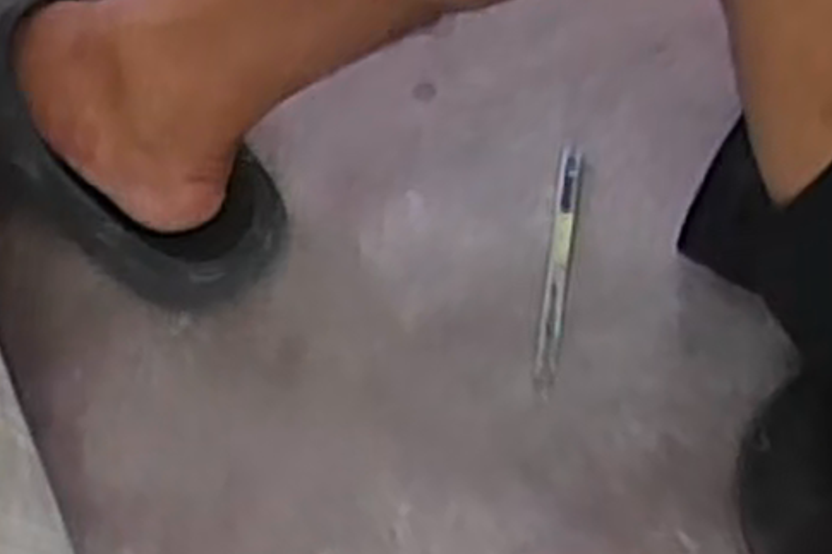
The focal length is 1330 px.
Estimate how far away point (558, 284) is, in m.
0.708
